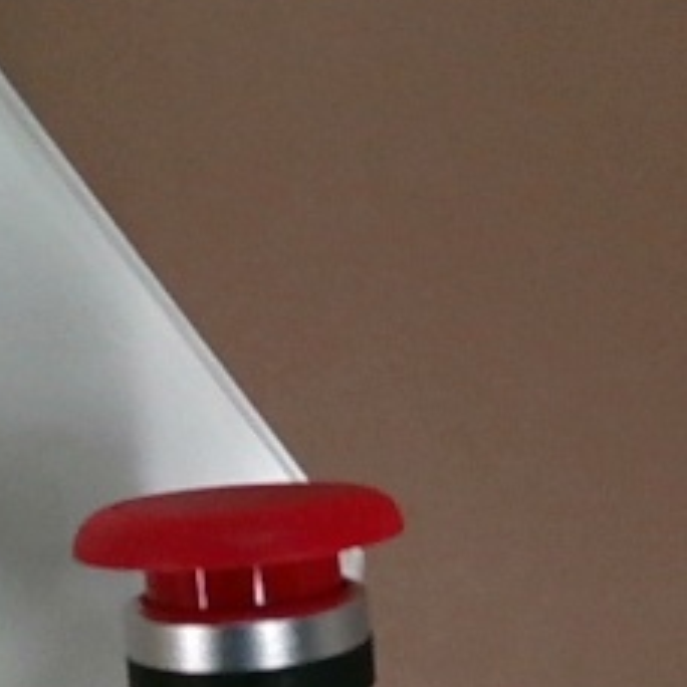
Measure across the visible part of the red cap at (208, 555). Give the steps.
True size ≈ 3.3 cm
Edges: (89, 565), (372, 543)
Apparent size = sqrt((372 - 89)^2 + (565 - 543)^2) = 284 px
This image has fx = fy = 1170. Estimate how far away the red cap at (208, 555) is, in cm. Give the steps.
Depth = focal length * true size / apparent size = 1170 * 3.3 / 284 = 13.6 cm
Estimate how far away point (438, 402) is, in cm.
42.3
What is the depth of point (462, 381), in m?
0.42
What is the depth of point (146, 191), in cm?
40.7
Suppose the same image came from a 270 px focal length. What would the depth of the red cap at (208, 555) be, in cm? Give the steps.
Depth = focal length * true size / apparent size = 270 * 3.3 / 284 = 3.1 cm
